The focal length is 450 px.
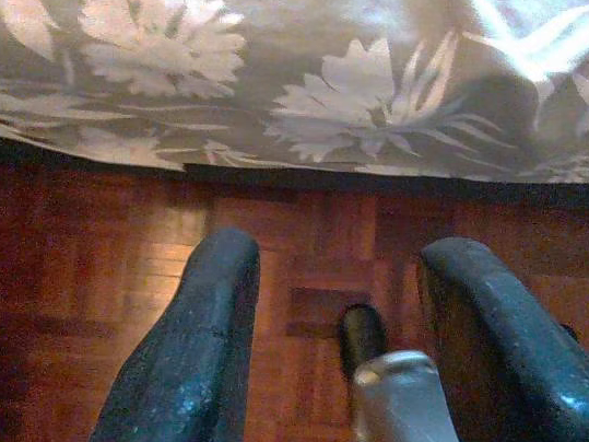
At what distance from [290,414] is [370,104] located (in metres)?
0.510

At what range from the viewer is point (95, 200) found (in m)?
0.691

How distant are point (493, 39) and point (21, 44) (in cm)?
30.0

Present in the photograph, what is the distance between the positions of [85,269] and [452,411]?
695 millimetres

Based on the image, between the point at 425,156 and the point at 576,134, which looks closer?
the point at 576,134

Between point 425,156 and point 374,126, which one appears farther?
point 425,156

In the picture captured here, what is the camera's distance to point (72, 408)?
66.6cm

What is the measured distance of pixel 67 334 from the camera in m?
0.676

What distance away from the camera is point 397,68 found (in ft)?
0.952

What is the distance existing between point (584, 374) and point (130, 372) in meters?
0.062

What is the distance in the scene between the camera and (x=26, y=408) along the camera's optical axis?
670 millimetres

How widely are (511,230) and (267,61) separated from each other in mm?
538

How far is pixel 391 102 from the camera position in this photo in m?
0.315

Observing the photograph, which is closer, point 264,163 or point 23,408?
point 264,163

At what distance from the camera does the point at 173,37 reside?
28.1 cm

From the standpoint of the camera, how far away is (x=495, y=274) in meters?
0.077

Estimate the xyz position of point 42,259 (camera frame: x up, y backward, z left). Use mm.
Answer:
(-61, -689, 393)

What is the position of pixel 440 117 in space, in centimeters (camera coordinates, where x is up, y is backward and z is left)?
(7.5, -32.1, -10.7)

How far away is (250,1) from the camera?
0.878 feet

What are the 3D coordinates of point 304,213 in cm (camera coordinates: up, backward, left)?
(1.0, -68.6, -1.4)

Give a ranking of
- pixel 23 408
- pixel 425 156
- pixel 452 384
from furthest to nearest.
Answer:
1. pixel 23 408
2. pixel 425 156
3. pixel 452 384

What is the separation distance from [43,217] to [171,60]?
51.8 cm

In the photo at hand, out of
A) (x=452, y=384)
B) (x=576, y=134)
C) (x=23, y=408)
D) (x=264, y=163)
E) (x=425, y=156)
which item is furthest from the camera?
(x=23, y=408)
